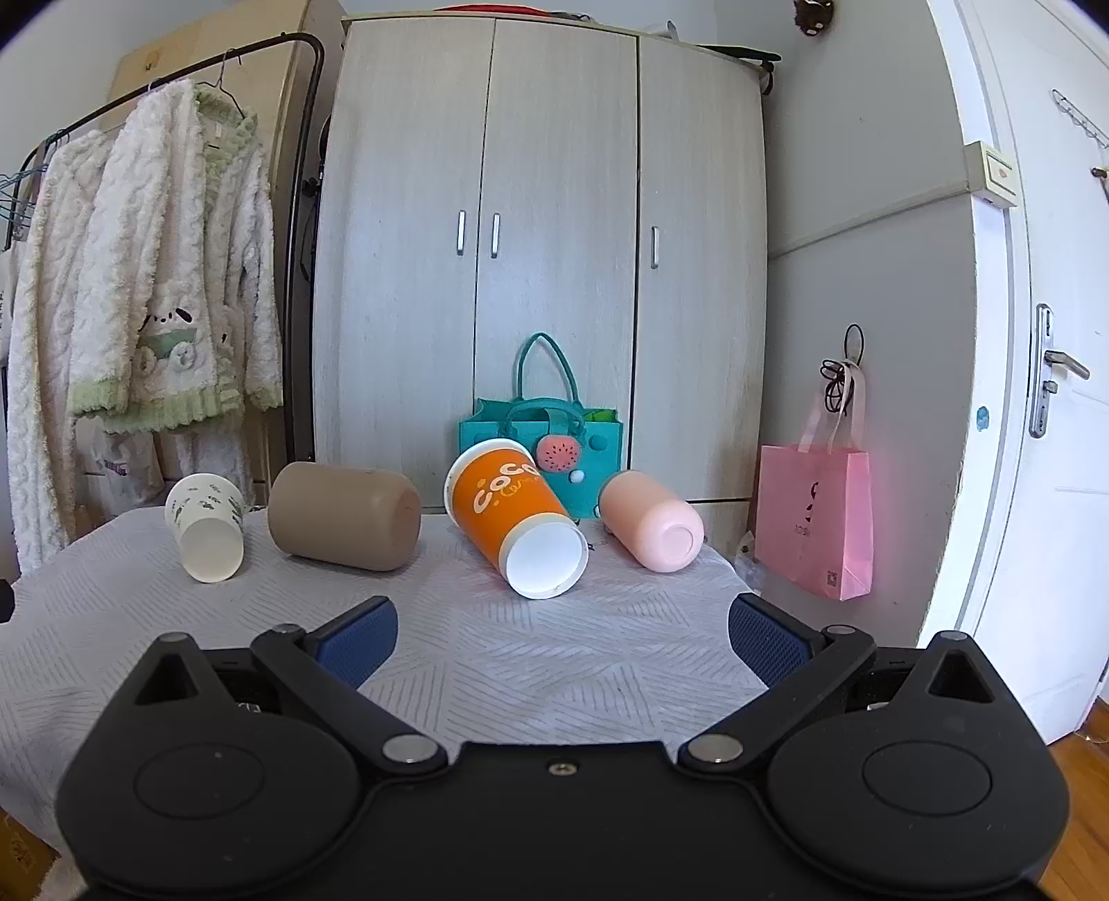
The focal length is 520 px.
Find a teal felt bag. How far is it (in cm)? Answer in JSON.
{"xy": [545, 443], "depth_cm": 89.4}
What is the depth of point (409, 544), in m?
0.366
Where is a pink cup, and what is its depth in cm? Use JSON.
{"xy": [651, 520], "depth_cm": 37.9}
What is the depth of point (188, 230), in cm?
60.5
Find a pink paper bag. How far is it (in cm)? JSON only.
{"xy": [815, 520], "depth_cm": 87.2}
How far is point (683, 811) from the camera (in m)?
0.046
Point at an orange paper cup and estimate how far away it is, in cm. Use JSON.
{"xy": [516, 517], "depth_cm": 33.9}
